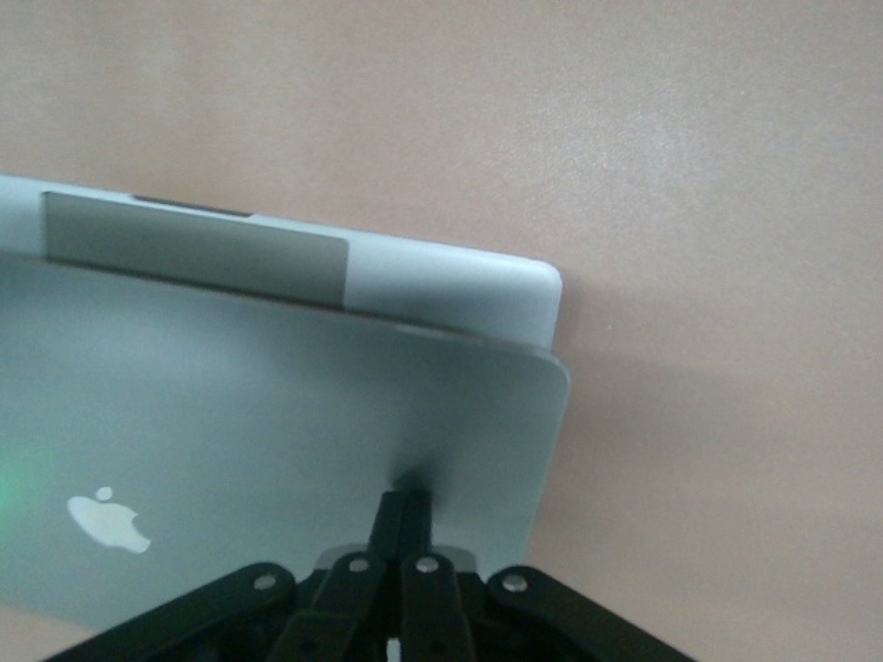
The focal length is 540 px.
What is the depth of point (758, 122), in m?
0.189
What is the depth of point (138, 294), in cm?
18.6
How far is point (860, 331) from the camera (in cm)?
19.8
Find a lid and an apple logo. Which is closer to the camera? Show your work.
Lid: pixel (276, 428), depth ≈ 19.3 cm
Apple logo: pixel (108, 519), depth ≈ 22.0 cm
Depths: 19.3 < 22.0
Answer: lid
